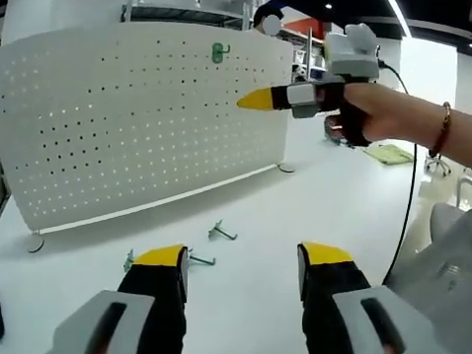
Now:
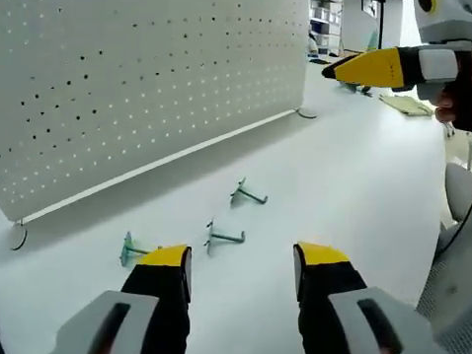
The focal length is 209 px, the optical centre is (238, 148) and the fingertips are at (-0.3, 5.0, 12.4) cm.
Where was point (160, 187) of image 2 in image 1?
[153, 223]
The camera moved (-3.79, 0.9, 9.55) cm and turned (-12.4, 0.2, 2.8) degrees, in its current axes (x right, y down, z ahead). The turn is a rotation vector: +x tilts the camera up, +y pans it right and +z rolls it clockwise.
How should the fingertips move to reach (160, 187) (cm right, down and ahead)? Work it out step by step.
In image 1: (153, 223)
Lens distortion: too large to triangulate
Depth ~ 29.9 cm
Right of the camera ~ -11.9 cm
Down from the camera ~ 5.9 cm
Offset = (right, down, depth) - fingertips = (-11.9, 5.9, 29.9) - (-0.3, 5.0, 12.4) = (-11.6, 0.9, 17.5) cm
Is that point where the fingertips would close? no
